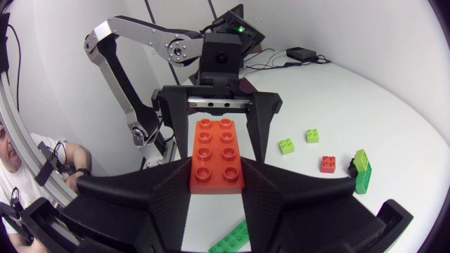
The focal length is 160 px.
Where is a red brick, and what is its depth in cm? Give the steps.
Pixel: (216, 154)
Opposite edges: (192, 156), (240, 156)
Span in the image = 240 - 192 = 48 px
True span ≈ 3.1 cm
Depth = focal length · true span / span in the image = 160 · 3.1 / 48 = 10.3 cm
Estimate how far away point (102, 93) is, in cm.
124.3
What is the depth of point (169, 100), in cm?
16.9
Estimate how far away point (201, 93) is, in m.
0.19
